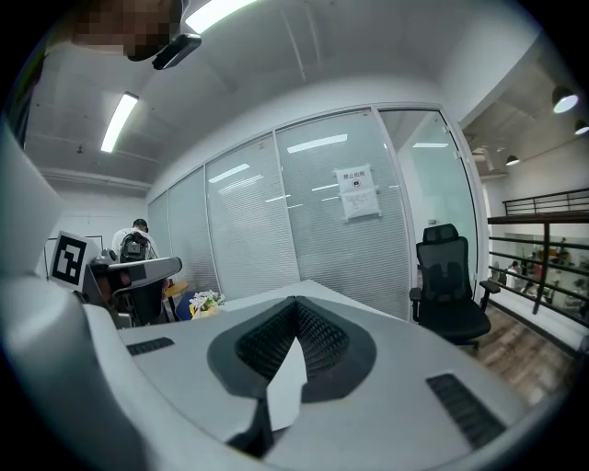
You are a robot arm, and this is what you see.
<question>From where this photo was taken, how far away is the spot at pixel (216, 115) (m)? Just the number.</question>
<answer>1.72</answer>
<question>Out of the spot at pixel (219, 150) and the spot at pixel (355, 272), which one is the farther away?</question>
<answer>spot at pixel (219, 150)</answer>
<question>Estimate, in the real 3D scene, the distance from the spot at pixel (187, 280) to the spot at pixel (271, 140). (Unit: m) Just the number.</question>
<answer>2.57</answer>
